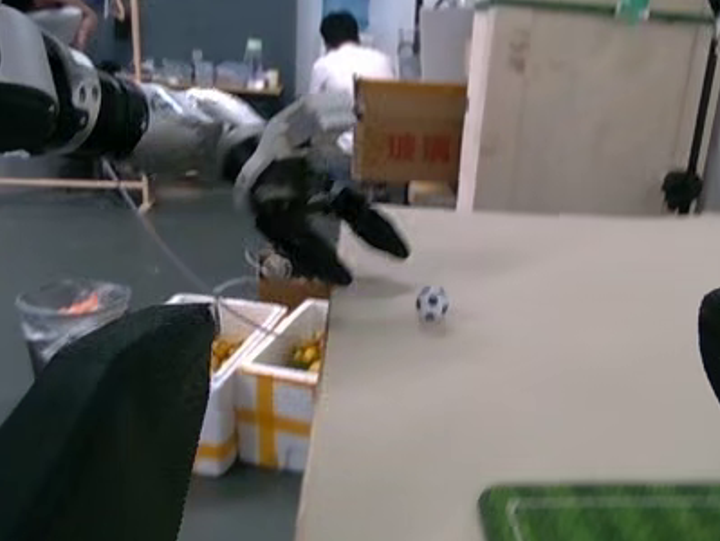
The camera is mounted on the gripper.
Estimate depth: the ball @ (430, 303). Use m.
0.487 m.
In this picture, how far from the camera is the point at (486, 42)? Use m.
1.182 m.
Estimate, in the real 3D scene, the distance from the ball @ (430, 303) to the point at (509, 509). Use m.
0.205 m.
Please tell me the depth of the point at (78, 109) as seen from the camera. Use m.
0.466 m.
